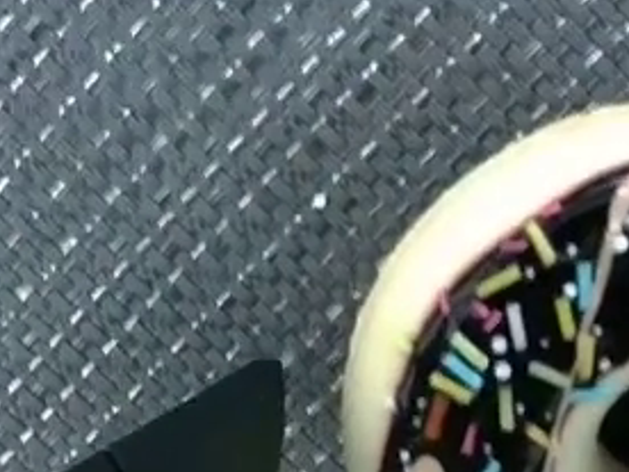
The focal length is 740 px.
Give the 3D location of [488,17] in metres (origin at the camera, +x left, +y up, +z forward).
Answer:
(-0.025, 0.031, 0.103)

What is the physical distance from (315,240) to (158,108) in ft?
0.098

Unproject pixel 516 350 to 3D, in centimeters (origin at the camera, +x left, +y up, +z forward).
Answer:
(-2.4, -1.3, 8.4)

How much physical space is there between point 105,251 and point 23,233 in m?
0.013

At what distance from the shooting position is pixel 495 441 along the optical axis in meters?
0.086

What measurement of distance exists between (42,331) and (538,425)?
0.255 feet

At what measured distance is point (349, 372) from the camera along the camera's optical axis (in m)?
0.102

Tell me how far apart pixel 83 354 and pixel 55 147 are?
3.2cm

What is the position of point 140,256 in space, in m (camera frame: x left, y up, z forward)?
(0.026, -0.003, 0.116)

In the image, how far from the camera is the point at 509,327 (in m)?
0.084

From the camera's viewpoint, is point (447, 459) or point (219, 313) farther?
point (219, 313)

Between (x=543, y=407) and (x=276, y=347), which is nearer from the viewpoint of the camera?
(x=543, y=407)

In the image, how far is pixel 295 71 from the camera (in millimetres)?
108

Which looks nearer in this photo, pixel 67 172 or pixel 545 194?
pixel 545 194

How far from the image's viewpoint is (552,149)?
0.290 ft

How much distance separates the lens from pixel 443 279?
0.289ft

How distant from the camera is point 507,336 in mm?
84

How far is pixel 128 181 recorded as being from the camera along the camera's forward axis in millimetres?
114

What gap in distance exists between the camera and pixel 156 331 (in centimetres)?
11.7

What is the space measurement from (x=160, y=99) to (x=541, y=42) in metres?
0.055

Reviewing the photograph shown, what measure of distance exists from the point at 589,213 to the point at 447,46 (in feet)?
0.118
